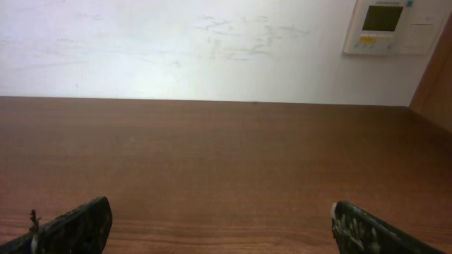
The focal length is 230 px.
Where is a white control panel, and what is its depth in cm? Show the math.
Pixel: (385, 25)
Edges: (350, 25), (406, 27)
Size in the image = √((406 - 350)² + (27 - 25)²) = 56 px
Actual size ≈ 13.7 cm
Depth = focal length · actual size / size in the image = 230 · 13.7 / 56 = 56.3 cm
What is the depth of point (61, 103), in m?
0.585
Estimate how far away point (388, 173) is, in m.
0.389
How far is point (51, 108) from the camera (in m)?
0.559
